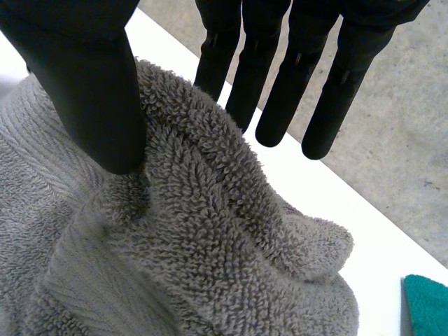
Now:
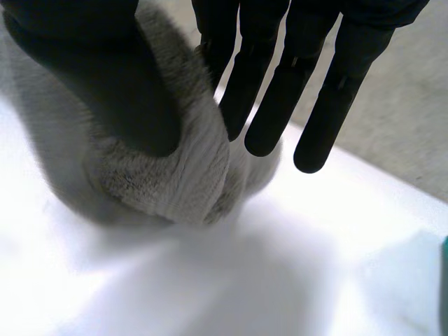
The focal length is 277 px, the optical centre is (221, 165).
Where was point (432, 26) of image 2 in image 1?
[431, 89]
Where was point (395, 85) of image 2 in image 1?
[389, 129]
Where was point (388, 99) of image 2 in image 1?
[380, 138]
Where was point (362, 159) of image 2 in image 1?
[346, 183]
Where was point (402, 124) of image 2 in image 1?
[385, 162]
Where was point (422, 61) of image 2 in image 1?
[415, 116]
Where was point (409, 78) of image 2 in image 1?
[401, 126]
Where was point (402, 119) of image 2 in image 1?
[386, 158]
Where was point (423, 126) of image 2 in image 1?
[402, 168]
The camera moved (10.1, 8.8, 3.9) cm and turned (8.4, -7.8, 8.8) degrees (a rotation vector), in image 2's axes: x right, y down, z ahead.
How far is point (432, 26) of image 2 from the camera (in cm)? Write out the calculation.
Same point in image 1: (431, 89)
Lens distortion: small
Corrected for the turn = (431, 89) rotated by (-8.4, 7.8, -8.8) degrees = (474, 89)
Parallax in y = 89 − 26 = 63 px
Pixels from centre = 89 − 165 = -76 px
Depth = (focal length × move down − pixels from centre × move ahead) ÷ parallax = (277 × 8.8 − (-76) × 3.9) ÷ 63 = (2437.6 − (-296.4)) ÷ 63 = 2734 ÷ 63 = 43.4 cm
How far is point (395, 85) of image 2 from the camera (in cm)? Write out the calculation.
Same point in image 1: (389, 129)
Lens distortion: small
Corrected for the turn = (389, 129) rotated by (-8.4, 7.8, -8.8) degrees = (437, 138)
Parallax in y = 138 − 85 = 53 px
Pixels from centre = 138 − 165 = -27 px
Depth = (focal length × move down − pixels from centre × move ahead) ÷ parallax = (277 × 8.8 − (-27) × 3.9) ÷ 53 = (2437.6 − (-105.3)) ÷ 53 = 2542.9 ÷ 53 = 48.0 cm
